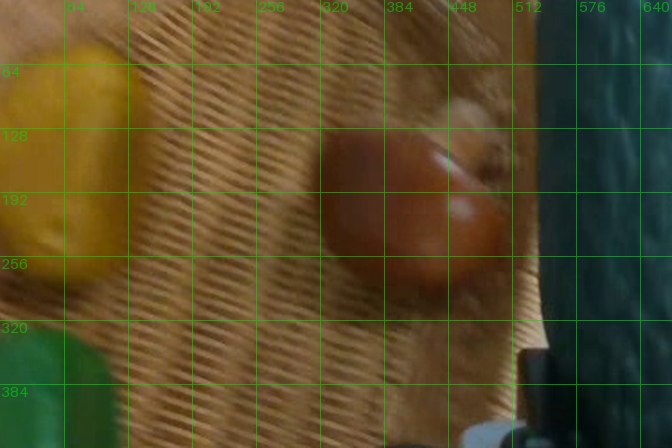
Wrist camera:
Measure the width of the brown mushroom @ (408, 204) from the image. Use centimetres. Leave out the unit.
6

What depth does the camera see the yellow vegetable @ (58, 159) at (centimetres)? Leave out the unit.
40

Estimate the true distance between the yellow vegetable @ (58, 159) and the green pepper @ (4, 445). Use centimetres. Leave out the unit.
10

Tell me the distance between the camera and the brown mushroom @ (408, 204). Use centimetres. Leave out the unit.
37

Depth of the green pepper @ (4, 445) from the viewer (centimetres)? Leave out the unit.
37

